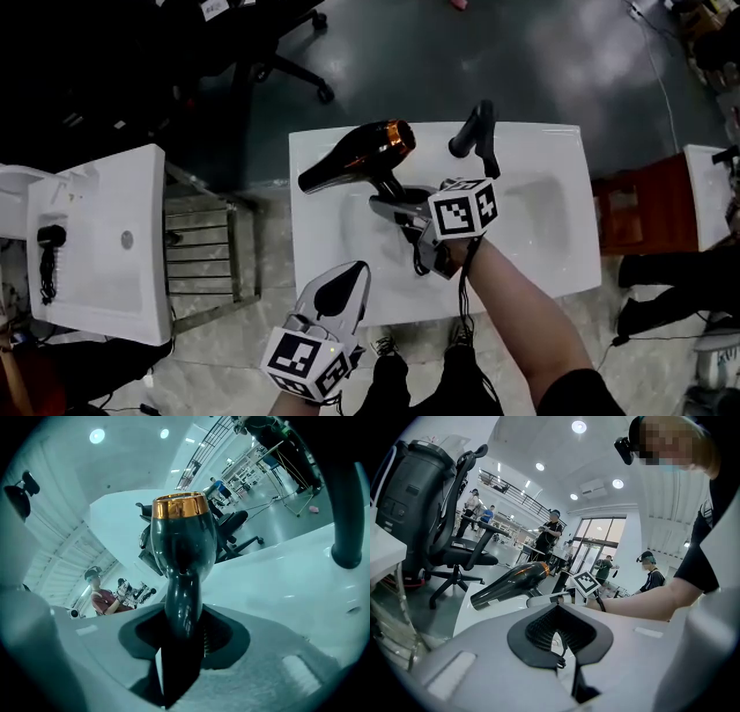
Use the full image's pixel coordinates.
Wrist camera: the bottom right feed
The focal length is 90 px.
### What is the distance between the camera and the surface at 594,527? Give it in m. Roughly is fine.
approx. 5.11 metres

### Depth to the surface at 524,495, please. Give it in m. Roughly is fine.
approx. 4.54 metres

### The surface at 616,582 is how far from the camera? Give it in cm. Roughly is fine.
approx. 307 centimetres

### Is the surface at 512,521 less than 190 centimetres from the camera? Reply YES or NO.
NO

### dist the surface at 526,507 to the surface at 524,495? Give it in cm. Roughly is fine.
approx. 100 centimetres

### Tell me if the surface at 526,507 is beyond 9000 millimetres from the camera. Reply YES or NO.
NO

